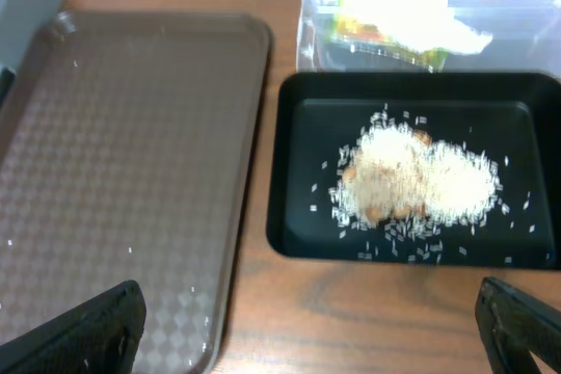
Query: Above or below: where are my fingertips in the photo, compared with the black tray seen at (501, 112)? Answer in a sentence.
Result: The fingertips appear below the black tray seen at (501, 112) in the photo.
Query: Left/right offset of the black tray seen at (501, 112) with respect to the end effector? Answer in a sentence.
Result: To line the gripper up with the black tray seen at (501, 112), it needs to move 20.3 centimetres to the right.
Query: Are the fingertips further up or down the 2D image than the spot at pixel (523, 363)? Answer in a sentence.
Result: In the 2D image, the fingertips appear further up.
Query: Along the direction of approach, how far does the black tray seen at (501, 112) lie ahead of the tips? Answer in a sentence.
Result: The black tray seen at (501, 112) lies ahead of the gripper tips, along the gripper axis, by 27.6 centimetres.
